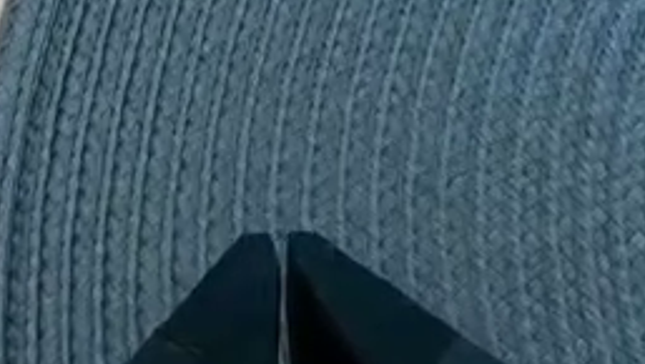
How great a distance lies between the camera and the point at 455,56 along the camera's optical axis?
0.446 ft

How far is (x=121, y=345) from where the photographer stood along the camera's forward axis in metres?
0.12

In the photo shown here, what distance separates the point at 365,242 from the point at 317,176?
0.01 m

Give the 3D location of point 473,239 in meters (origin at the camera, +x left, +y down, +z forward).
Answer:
(-0.023, 0.009, 0.131)

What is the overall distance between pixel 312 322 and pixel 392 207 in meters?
0.05

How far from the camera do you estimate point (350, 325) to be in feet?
0.26

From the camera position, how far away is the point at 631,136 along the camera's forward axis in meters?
0.14

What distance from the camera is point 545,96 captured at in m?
0.14

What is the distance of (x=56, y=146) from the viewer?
0.13 metres

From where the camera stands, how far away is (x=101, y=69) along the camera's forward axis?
0.430ft

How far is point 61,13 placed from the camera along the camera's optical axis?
0.434 ft

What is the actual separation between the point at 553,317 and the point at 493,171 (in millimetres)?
24

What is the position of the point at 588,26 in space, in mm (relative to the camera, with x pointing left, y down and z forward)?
(-43, -25, 139)

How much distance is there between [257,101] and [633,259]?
0.06m

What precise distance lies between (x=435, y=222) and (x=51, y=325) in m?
0.06

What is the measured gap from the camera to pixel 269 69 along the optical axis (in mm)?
134

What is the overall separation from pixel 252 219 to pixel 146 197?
17mm

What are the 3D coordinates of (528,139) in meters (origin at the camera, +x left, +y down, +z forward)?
(-0.032, -0.007, 0.135)
